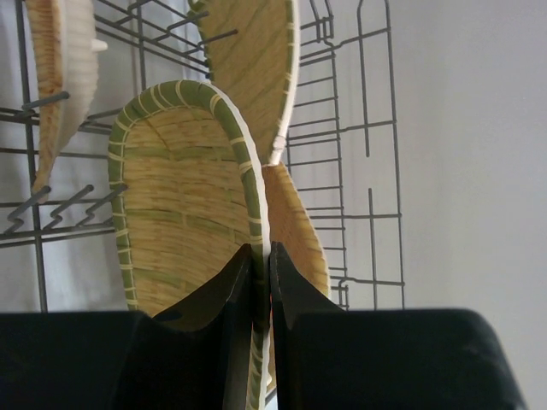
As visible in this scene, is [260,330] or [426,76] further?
[426,76]

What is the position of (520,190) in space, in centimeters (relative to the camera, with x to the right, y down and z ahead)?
(35.7, -2.4, 48.7)

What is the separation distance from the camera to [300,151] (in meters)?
0.638

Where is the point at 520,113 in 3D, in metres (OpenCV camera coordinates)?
(0.347, -0.134, 0.473)

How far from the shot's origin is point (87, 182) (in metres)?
0.317

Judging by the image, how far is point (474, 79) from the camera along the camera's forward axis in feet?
1.614

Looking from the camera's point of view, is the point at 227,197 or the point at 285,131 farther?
the point at 285,131

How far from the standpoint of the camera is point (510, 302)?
1.686 feet

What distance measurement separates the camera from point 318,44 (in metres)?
0.488

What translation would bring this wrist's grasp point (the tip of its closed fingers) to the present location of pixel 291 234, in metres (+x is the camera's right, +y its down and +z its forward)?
(0.018, 0.002, 0.113)

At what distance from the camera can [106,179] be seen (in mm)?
334

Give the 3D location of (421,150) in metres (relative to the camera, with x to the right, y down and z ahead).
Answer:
(0.236, -0.091, 0.541)

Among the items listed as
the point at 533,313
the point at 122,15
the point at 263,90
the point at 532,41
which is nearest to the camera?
the point at 263,90

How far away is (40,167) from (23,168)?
51 mm

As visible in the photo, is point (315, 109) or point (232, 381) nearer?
point (232, 381)

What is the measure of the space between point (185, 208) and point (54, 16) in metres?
0.125

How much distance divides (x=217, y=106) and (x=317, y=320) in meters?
0.126

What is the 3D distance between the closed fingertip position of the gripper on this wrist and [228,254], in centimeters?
4.3

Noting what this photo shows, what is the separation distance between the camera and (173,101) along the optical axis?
17.0 cm

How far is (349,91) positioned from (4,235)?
0.516 m

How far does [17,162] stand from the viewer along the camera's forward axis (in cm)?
26.6

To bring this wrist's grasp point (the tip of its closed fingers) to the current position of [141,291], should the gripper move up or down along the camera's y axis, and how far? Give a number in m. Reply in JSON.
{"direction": "down", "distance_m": 0.039}

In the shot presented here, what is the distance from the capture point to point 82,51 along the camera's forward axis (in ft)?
0.675

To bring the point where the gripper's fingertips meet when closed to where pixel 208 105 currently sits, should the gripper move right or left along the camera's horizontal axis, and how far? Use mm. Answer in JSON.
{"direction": "left", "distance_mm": 25}

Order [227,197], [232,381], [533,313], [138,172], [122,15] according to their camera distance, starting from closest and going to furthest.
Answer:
1. [232,381]
2. [227,197]
3. [138,172]
4. [122,15]
5. [533,313]

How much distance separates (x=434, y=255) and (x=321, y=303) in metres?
0.540

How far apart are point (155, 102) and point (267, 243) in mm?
103
